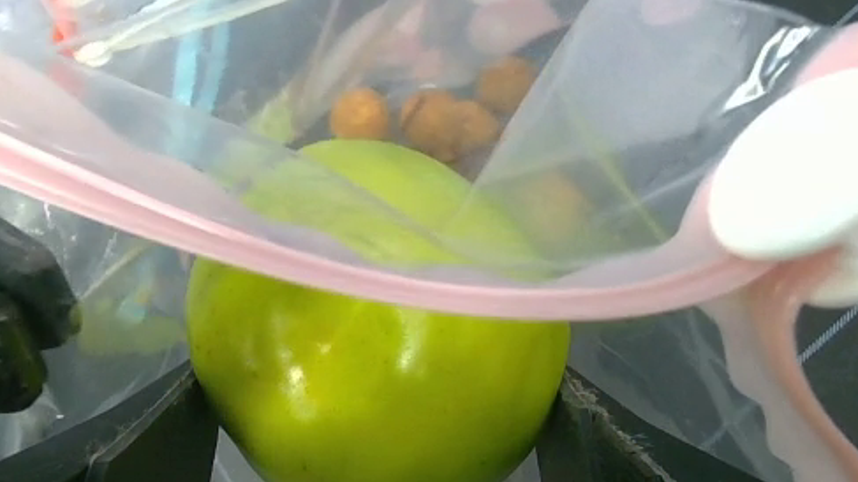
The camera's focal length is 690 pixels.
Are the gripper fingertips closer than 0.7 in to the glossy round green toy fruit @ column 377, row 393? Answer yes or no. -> No
